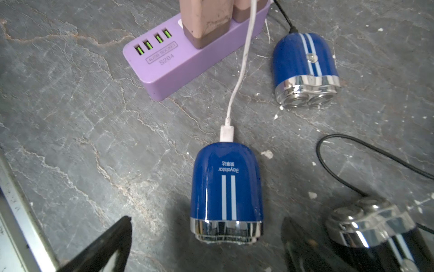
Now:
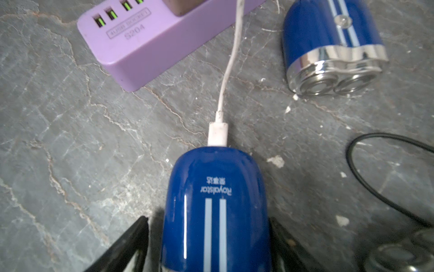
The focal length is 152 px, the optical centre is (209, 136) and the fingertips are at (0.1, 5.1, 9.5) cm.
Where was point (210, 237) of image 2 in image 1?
[225, 198]
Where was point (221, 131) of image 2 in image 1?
[229, 131]
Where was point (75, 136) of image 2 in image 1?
[115, 135]
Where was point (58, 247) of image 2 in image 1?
[108, 217]
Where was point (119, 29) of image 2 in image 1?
[155, 57]
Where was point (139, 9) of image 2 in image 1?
[169, 42]
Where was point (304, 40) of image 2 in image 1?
[287, 68]
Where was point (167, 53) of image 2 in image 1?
[187, 73]
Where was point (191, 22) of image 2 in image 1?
[207, 53]
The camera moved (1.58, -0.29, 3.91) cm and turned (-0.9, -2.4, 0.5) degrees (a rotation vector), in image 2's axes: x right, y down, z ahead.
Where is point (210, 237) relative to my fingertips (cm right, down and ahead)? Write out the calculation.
Same point in image 1: (225, 198)
Lens distortion: small
With the camera's turn undone = (225, 198) rotated by (0.9, 2.4, -0.5) degrees = (232, 195)
Parallax in y = 195 - 237 = -42 px
Pixels from centre = 195 - 136 = 59 px
Depth = (focal length * move down - pixels from centre * move ahead) / parallax = (152 * (-0.29) - 59 * 3.91) / (-42) = (-44.08 - 230.69) / (-42) = -274.77 / (-42) = 6.5 cm
Right of the camera ~ 0.0 cm
Down from the camera ~ 4.1 cm
From the fingertips = (right, down, depth) - fingertips = (0.0, 4.1, 6.5) - (0.1, 5.1, 9.5) = (-0.1, -1.0, -3.0) cm
Between the fingers? no
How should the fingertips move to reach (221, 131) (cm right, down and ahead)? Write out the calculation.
Same point in image 1: (229, 131)
Lens distortion: small
With the camera's turn undone = (229, 131) rotated by (0.9, 2.4, -0.5) degrees = (235, 128)
Parallax in x = 235 - 221 = 14 px
Pixels from centre = 235 - 209 = 26 px
Depth = (focal length * move right - pixels from centre * move ahead) / parallax = (152 * 1.58 - 26 * 3.91) / 14 = (240.16 - 101.66) / 14 = 138.5 / 14 = 9.9 cm
Right of the camera = (x - centre x) * depth / focal length = (221 - 209) * 9.9 / 152 = 0.8 cm
Down from the camera = (y - centre y) * depth / focal length = (131 - 136) * 9.9 / 152 = -0.3 cm
From the fingertips = (right, down, depth) - fingertips = (0.8, -0.3, 9.9) - (0.1, 5.1, 9.5) = (0.7, -5.4, 0.4) cm
Between the fingers? no
